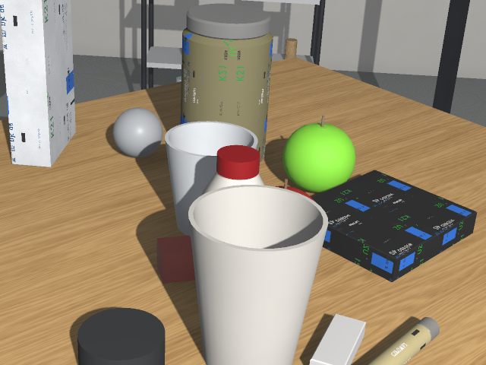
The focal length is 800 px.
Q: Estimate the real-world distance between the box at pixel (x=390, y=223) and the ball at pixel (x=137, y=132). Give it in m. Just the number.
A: 0.261
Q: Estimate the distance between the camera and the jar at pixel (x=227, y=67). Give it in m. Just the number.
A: 0.725
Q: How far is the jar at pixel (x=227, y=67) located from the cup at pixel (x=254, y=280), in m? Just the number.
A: 0.313
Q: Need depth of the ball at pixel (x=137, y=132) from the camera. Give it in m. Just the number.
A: 0.769
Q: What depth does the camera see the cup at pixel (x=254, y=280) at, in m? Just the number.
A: 0.456
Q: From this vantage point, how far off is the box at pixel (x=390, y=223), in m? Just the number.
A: 0.656
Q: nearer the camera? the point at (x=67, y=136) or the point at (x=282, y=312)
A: point at (x=282, y=312)
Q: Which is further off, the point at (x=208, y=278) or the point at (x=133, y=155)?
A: point at (x=133, y=155)
